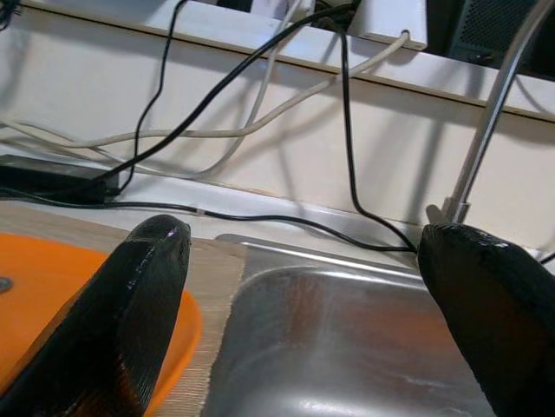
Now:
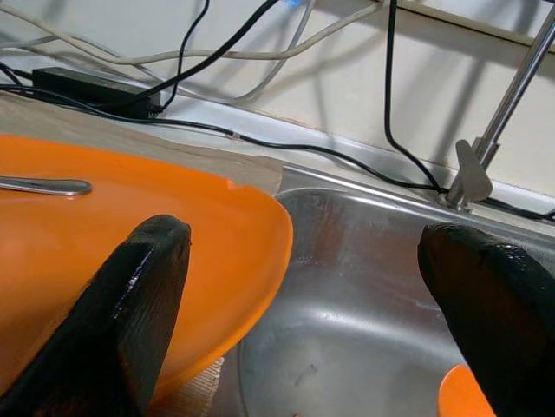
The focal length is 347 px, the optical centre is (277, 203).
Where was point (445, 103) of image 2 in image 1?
[410, 164]
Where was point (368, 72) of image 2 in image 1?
[330, 139]
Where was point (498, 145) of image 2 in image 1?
[468, 205]
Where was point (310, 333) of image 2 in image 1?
out of view
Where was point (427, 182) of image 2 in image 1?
[402, 244]
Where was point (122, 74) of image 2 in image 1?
[80, 155]
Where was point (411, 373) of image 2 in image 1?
out of view
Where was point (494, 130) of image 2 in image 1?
[463, 188]
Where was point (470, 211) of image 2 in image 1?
hidden
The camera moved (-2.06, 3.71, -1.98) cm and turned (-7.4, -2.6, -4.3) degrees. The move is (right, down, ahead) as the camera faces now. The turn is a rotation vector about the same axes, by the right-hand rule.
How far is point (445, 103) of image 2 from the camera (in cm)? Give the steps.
Same point in image 1: (410, 164)
Lens distortion: small
Without the rotation = (410, 164) rotated by (7.4, 2.6, 4.3) degrees = (436, 128)
Parallax in y = 128 - 103 = 25 px
Pixels from centre = 128 - 203 = -75 px
Depth = (focal length × move down - pixels from centre × move ahead) / parallax = (347 × 3.71 - (-75) × (-1.98)) / 25 = (1287.37 - 148.5) / 25 = 1138.87 / 25 = 45.6 cm
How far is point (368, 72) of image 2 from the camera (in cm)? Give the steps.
Same point in image 1: (330, 139)
Lens distortion: small
Without the rotation = (330, 139) rotated by (7.4, 2.6, 4.3) degrees = (355, 96)
Parallax in y = 96 - 72 = 24 px
Pixels from centre = 96 - 203 = -107 px
Depth = (focal length × move down - pixels from centre × move ahead) / parallax = (347 × 3.71 - (-107) × (-1.98)) / 24 = (1287.37 - 211.86) / 24 = 1075.51 / 24 = 44.8 cm
